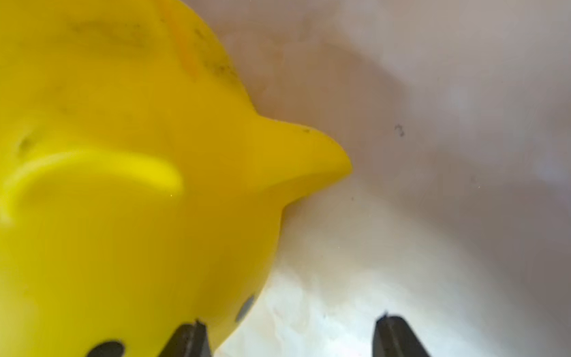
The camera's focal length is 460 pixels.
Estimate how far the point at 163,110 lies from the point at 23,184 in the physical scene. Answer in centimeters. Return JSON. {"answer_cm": 2.8}
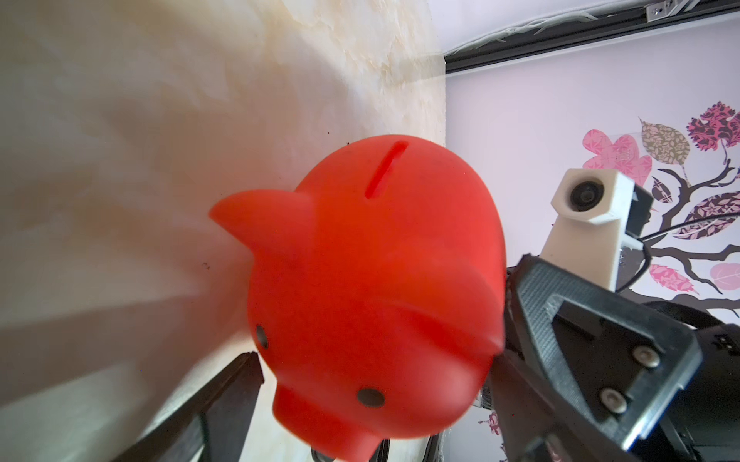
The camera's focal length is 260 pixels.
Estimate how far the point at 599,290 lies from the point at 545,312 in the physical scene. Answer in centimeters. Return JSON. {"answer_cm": 2.7}
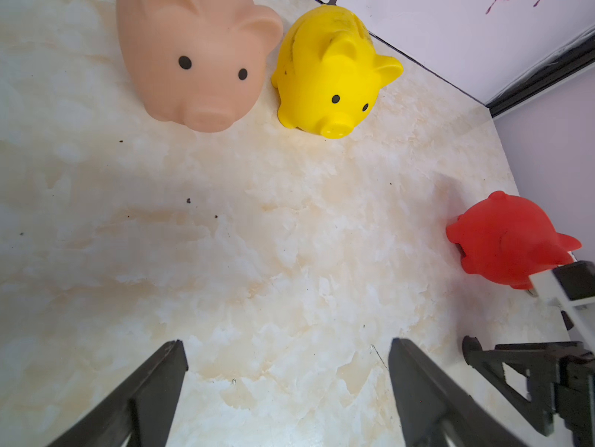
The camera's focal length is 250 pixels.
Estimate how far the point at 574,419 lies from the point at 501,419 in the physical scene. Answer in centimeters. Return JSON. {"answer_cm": 13.0}
